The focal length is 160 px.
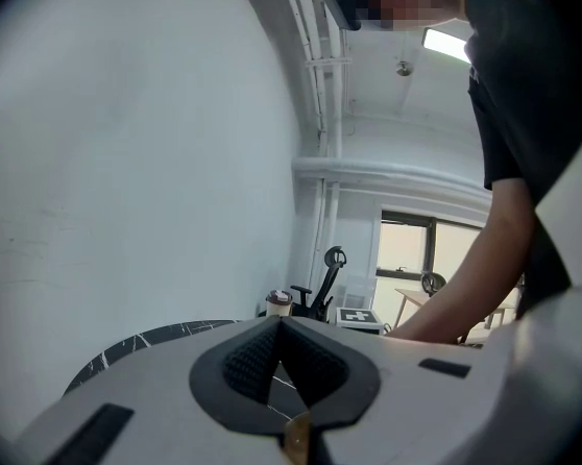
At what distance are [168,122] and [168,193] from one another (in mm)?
248

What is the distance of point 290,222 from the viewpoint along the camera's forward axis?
1990 mm

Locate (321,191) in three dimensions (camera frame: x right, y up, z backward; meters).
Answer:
(0.394, 0.527, -1.969)

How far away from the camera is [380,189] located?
1988 mm

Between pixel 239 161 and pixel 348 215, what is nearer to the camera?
pixel 239 161

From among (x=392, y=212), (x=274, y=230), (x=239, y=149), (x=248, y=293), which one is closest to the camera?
(x=239, y=149)

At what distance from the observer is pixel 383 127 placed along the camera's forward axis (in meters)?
1.91

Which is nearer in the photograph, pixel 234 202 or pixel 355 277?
pixel 234 202

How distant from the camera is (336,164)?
1646mm

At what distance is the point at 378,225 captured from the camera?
203.6cm

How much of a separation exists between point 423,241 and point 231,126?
9.220 ft

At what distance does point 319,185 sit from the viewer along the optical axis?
198.0 cm

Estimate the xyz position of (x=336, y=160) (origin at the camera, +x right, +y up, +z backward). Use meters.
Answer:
(0.506, 0.803, -1.642)

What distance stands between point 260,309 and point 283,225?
894 mm

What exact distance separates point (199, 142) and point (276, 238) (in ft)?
3.77

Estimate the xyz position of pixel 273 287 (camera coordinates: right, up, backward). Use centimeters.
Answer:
(-18.4, -59.9, -164.5)

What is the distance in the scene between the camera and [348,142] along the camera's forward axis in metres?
1.99

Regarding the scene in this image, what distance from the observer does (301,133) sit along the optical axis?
203.9 centimetres

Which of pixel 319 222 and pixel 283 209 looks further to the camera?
pixel 319 222

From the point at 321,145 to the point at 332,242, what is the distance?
1.29 meters

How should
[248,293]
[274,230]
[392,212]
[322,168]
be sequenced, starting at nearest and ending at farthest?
[248,293]
[274,230]
[322,168]
[392,212]

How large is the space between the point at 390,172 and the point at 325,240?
1077mm

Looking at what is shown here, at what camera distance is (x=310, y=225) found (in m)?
2.20
